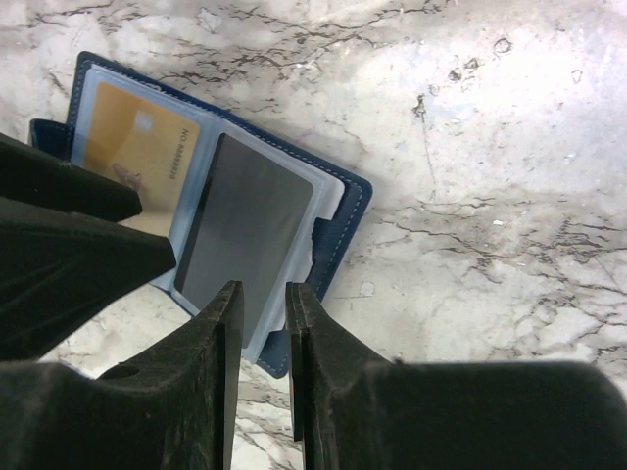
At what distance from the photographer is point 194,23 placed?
0.186m

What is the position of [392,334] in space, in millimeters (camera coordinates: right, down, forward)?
(38, 48, 208)

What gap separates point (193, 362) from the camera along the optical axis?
78 mm

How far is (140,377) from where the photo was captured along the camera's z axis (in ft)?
0.221

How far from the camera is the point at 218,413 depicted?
8.9 centimetres

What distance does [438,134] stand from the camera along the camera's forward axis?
17.8 centimetres

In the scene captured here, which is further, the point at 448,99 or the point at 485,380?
the point at 448,99

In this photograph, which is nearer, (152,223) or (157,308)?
(152,223)

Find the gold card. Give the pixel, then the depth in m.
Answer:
(136, 143), 0.195 m

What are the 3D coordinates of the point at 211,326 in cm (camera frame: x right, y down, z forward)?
(-2.4, 2.2, 9.9)

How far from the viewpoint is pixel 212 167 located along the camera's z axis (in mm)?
190

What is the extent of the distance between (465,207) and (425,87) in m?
0.052

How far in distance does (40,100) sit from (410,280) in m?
0.210

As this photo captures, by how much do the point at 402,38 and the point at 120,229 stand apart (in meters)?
0.131

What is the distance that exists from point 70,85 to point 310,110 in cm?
12.6

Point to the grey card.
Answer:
(249, 220)

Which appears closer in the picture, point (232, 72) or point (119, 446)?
point (119, 446)

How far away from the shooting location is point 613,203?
0.564 ft

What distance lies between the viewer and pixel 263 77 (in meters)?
0.186
